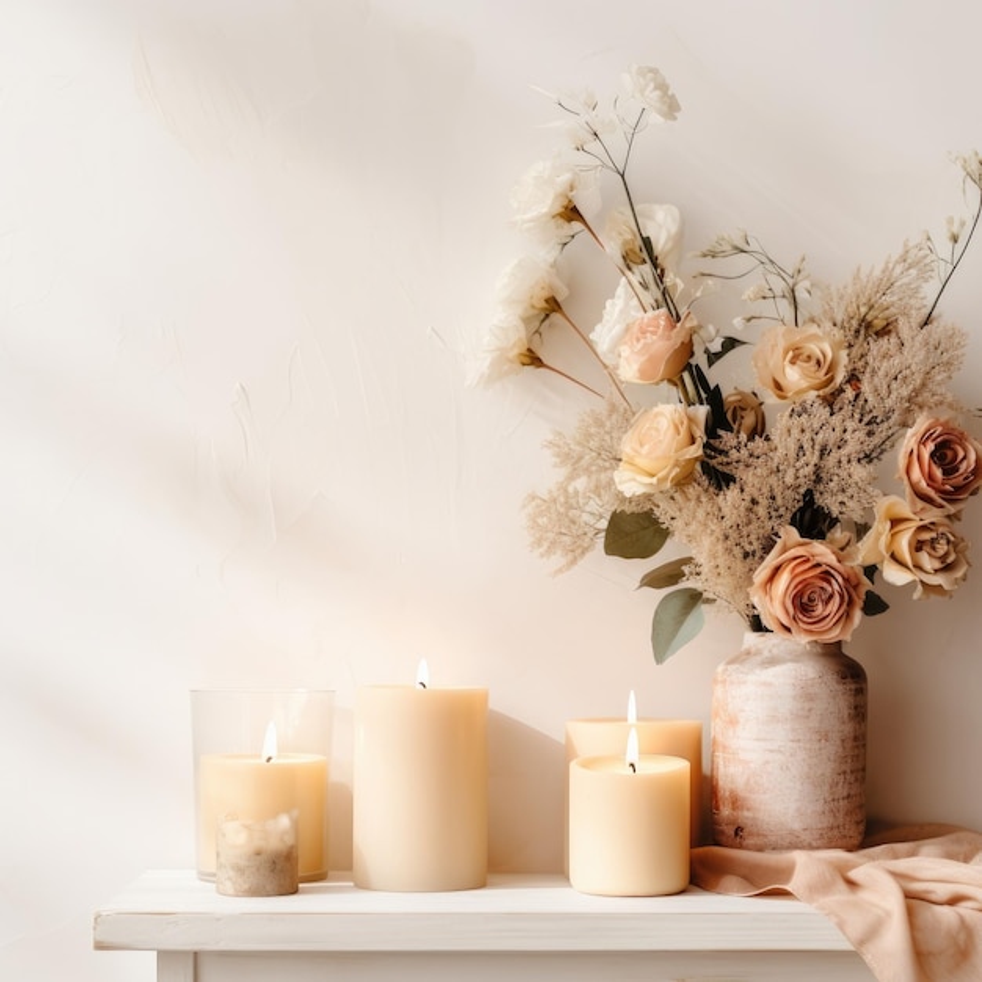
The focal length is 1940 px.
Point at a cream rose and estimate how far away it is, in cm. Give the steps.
Pixel: (808, 590)
Edges: (764, 560), (857, 623)
Size in the image = sqrt((857 - 764)^2 + (623 - 560)^2) = 112 px
Physical size ≈ 6.2 cm
Distance = focal length * physical size / size in the image = 1940 * 6.2 / 112 = 107.4 cm
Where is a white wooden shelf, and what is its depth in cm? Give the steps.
Pixel: (465, 934)
Edges: (94, 927), (860, 959)
Size in the image = sqrt((860 - 94)^2 + (959 - 927)^2) = 767 px
Physical size ≈ 41.1 cm
Distance = focal length * physical size / size in the image = 1940 * 41.1 / 767 = 104.0 cm
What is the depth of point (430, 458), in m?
1.211
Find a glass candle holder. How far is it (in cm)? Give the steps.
Pixel: (262, 767)
Edges: (253, 689), (301, 882)
Size in the image = sqrt((301 - 253)^2 + (882 - 689)^2) = 199 px
Physical size ≈ 11.6 cm
Distance = focal length * physical size / size in the image = 1940 * 11.6 / 199 = 113.1 cm
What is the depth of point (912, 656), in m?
1.212
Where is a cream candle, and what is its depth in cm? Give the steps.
Pixel: (421, 788)
Edges: (421, 665), (421, 891)
Size in the image = 891 - 665 = 226 px
Physical size ≈ 12.8 cm
Distance = focal length * physical size / size in the image = 1940 * 12.8 / 226 = 109.9 cm
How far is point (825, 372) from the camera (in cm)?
110.1
